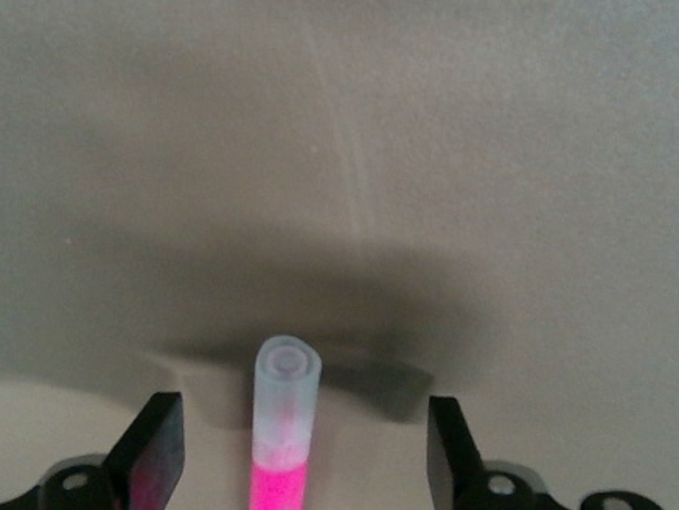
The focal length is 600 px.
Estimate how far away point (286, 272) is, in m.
0.135
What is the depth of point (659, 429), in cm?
16.1
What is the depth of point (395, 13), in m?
0.101
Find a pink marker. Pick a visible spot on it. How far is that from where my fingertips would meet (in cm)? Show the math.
Where the fingertips would meet: at (304, 447), depth ≈ 16.4 cm
Pink marker: at (286, 367), depth ≈ 14.2 cm
Forward = object depth − fingertip depth = 14.2 − 16.4 = -2.2 cm
Right of the fingertips ≈ -0.3 cm
Down from the fingertips ≈ -2.7 cm
Total distance = √(forward² + right² + down²) = √((-2.2)² + (-0.3)² + (-2.7)²) = 3.5 cm
